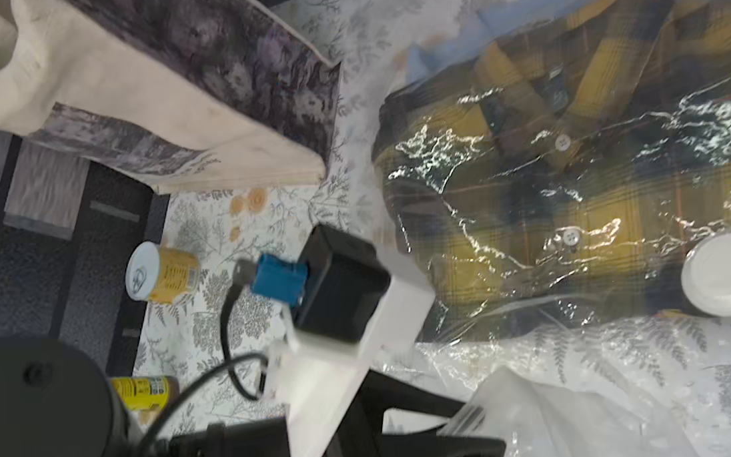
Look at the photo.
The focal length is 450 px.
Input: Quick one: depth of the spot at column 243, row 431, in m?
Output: 0.193 metres.
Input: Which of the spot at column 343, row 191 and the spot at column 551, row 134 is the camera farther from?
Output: The spot at column 343, row 191.
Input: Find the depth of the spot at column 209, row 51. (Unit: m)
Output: 0.475 metres.
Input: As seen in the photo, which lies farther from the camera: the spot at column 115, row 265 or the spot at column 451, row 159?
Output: The spot at column 115, row 265.
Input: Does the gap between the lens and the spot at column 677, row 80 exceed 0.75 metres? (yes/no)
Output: No.
